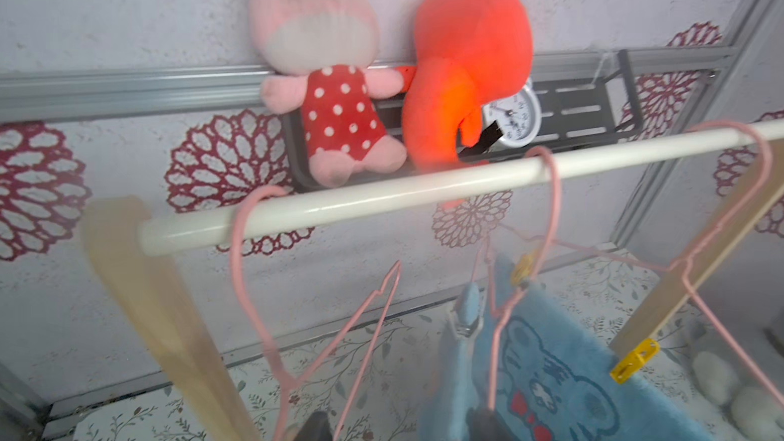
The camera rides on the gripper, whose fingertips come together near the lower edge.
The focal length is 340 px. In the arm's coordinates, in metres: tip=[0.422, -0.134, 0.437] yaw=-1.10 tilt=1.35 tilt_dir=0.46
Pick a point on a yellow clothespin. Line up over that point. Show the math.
Yellow clothespin: at (648, 347)
Going straight down, the gripper lands: below the image
Gap right in the image ≈ 0.221 m
Gap up in the image ≈ 0.128 m
Image right, in the arm's axes = (cos(yaw), sin(yaw)) = (cos(-1.10), sin(-1.10)) = (0.454, -0.891)
Image up, in the arm's axes = (-sin(yaw), cos(yaw)) = (0.891, 0.454)
Move = gap right × image right + gap up × image up = 0.221 × (0.454, -0.891) + 0.128 × (0.891, 0.454) = (0.214, -0.139) m
New position = tip + move = (0.422, -0.134) + (0.214, -0.139) = (0.636, -0.273) m
Distance to move = √(0.214² + (-0.139)²) = 0.255 m
Lined up before the move (within 0.02 m)? 0.255 ≥ 0.02, so no
